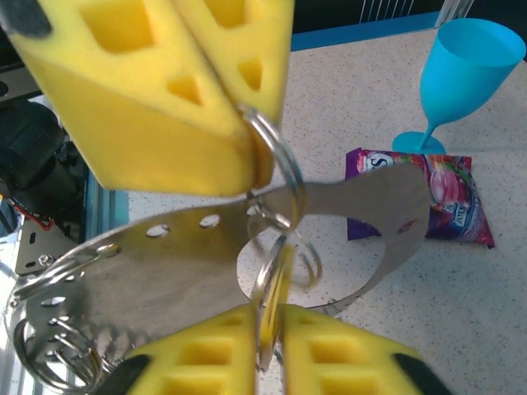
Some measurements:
The blue goblet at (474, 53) has a depth from the camera of 35.4 centimetres.
The side offset from the fingertips to the blue goblet works out to 23.0 centimetres right.
The candy packet is positioned to the gripper's right.
